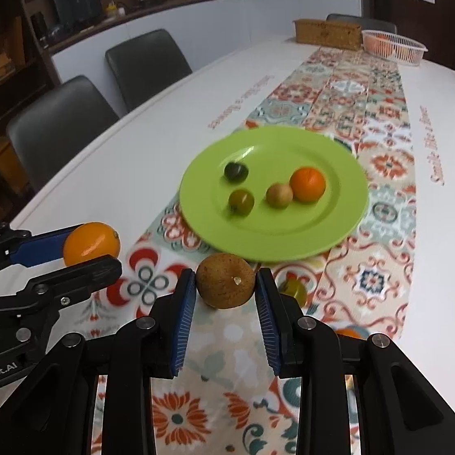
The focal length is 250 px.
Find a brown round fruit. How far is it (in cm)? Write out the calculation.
Location: (226, 286)
Opposite edges: (196, 281), (255, 281)
Span in the image = 255 - 196 = 59 px
Actual span ≈ 2.6 cm
Depth = focal length · actual span / span in the image = 250 · 2.6 / 59 = 11.0 cm
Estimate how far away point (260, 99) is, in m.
0.474
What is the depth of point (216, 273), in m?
0.108
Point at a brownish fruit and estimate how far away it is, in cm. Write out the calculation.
Location: (279, 195)
Opposite edges: (265, 195), (293, 195)
Span in the image = 293 - 265 = 28 px
Actual span ≈ 2.9 cm
Depth = focal length · actual span / span in the image = 250 · 2.9 / 28 = 25.9 cm
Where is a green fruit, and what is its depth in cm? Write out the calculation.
Location: (241, 201)
Opposite edges: (241, 189), (241, 216)
Span in the image = 216 - 189 = 27 px
Actual span ≈ 2.9 cm
Depth = focal length · actual span / span in the image = 250 · 2.9 / 27 = 26.9 cm
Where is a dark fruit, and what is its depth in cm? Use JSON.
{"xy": [236, 172], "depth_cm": 29.5}
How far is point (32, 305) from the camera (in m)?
0.074
